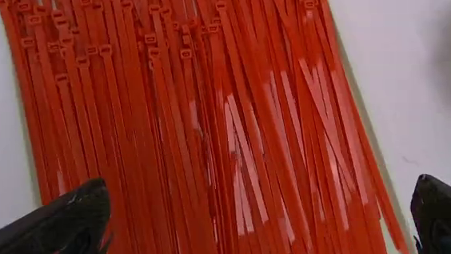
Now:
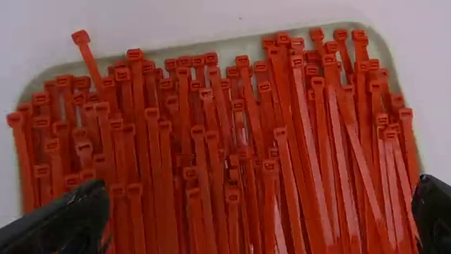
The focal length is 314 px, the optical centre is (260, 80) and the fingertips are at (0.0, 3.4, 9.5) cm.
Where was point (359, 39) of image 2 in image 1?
out of view
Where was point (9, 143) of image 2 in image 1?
out of view
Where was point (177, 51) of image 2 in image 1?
out of view
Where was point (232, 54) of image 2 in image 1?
out of view
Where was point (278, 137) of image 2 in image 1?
[219, 9]
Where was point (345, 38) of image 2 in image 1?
out of view
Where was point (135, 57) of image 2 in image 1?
out of view
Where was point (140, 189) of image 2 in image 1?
[110, 49]
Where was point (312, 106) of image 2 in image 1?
out of view
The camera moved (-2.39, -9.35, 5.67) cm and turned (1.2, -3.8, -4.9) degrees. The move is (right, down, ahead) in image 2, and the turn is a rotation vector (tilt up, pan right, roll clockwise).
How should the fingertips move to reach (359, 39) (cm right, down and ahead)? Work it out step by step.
In image 1: out of view, so can't triangulate
Estimated depth: about 23.2 cm
Right of the camera = (x - centre x) * depth / focal length = (359 - 260) * 23.2 / 314 = 7.3 cm
Down from the camera = (y - centre y) * depth / focal length = (39 - 80) * 23.2 / 314 = -3.0 cm
From the fingertips = (right, down, depth) - fingertips = (7.3, -3.0, 23.2) - (0.0, 3.4, 9.5) = (7.3, -6.4, 13.7) cm
Would the fingertips close on that exact spot? no
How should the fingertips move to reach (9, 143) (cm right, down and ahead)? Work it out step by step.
In image 1: out of view, so can't triangulate
Estimated depth: about 19.8 cm
Right of the camera: about -16.1 cm
Down from the camera: about 4.1 cm
From the fingertips = (right, down, depth) - fingertips = (-16.1, 4.1, 19.8) - (0.0, 3.4, 9.5) = (-16.1, 0.7, 10.3) cm
Would the fingertips close on that exact spot? no
